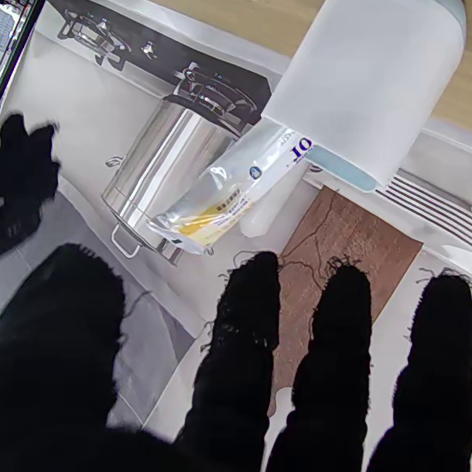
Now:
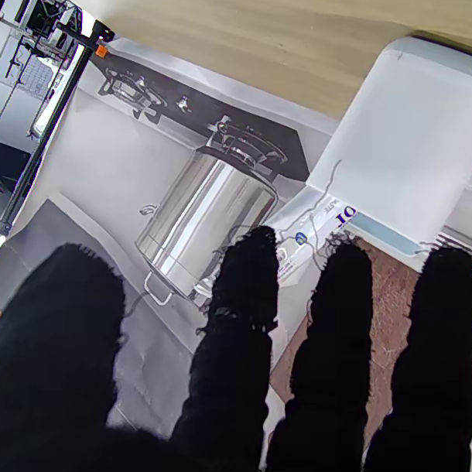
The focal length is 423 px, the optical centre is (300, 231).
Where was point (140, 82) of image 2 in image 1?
[102, 25]
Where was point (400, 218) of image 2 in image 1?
[354, 150]
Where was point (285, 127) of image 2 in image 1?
[255, 74]
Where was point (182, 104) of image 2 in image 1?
[147, 49]
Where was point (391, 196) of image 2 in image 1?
[346, 126]
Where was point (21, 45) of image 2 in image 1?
out of view
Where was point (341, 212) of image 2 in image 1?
[296, 144]
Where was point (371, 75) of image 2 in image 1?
[328, 0]
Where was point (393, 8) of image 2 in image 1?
out of view
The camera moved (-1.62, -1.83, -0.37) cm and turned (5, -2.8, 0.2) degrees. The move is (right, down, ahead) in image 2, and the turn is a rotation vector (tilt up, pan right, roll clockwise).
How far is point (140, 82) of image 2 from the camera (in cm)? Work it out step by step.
Match in image 1: (102, 25)
Lens distortion: small
With the camera's turn undone = (102, 25) rotated by (-5, 2.8, -0.2) degrees = (133, 73)
Parallax in y = 73 - 82 = -9 px, too small to triangulate
Depth by eye ≈ 93.0 cm
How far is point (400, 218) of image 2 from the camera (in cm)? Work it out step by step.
Match in image 1: (354, 150)
Lens distortion: small
With the camera's turn undone = (354, 150) rotated by (-5, 2.8, -0.2) degrees = (374, 187)
Parallax in y = 187 - 218 = -31 px
Pixels from centre = 187 - 231 = -44 px
Depth = (focal length * move down - pixels from centre * move ahead) / parallax = (423 * (-1.83) - (-44) * (-0.37)) / (-31) = (-774.09 - 16.28) / (-31) = -790.37 / (-31) = 25.5 cm
